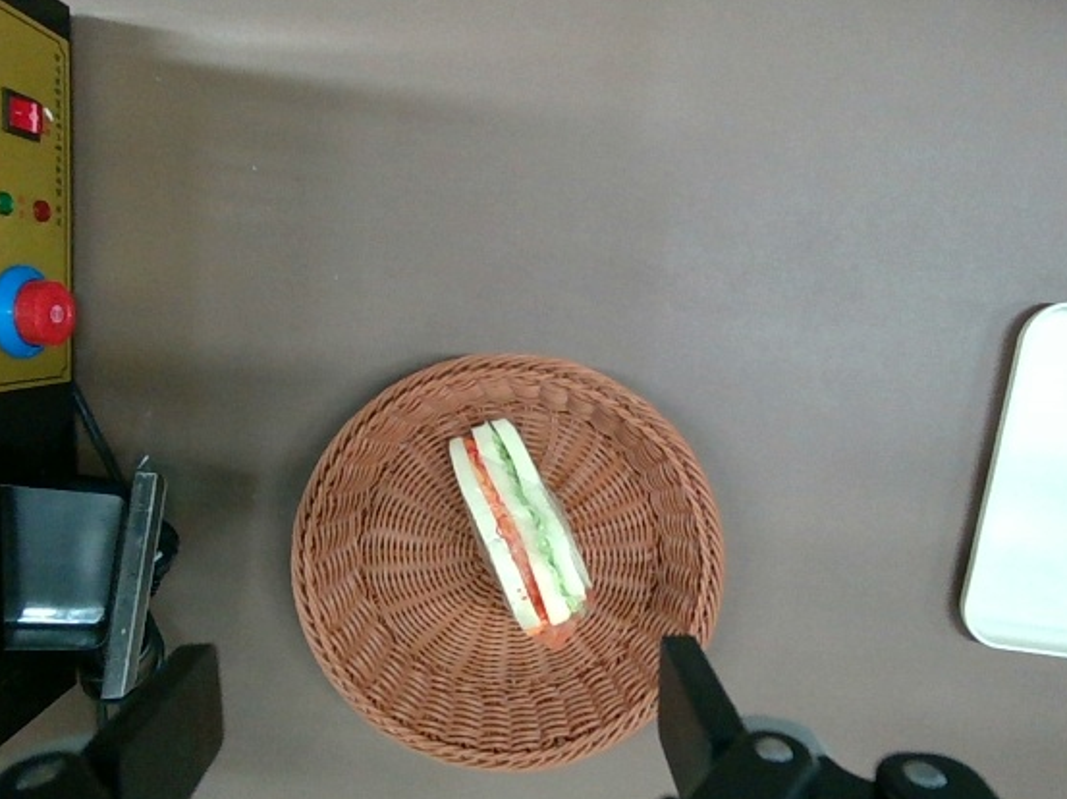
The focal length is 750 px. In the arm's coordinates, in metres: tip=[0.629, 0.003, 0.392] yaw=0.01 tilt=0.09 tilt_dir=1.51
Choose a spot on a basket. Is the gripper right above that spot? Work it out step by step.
Basket: pixel (383, 637)
Where the gripper would land: (519, 440)
Gap right in the picture ≈ -0.103 m
Gap up in the picture ≈ -0.150 m
Picture right, in the arm's axes = (cos(yaw), sin(yaw)) = (cos(0.01), sin(0.01)) = (1.000, 0.010)
Picture up, in the arm's axes = (-sin(yaw), cos(yaw)) = (-0.010, 1.000)
Move = gap right · picture right + gap up · picture up = -0.103 · (1.000, 0.010) + (-0.150) · (-0.010, 1.000) = (-0.101, -0.151) m
Goal = tip + move = (0.629, 0.003) + (-0.101, -0.151) = (0.528, -0.148) m
Length of the move = √((-0.101)² + (-0.151)²) = 0.182 m
Lined up (within 0.02 m)? 0.182 ≥ 0.02, so no
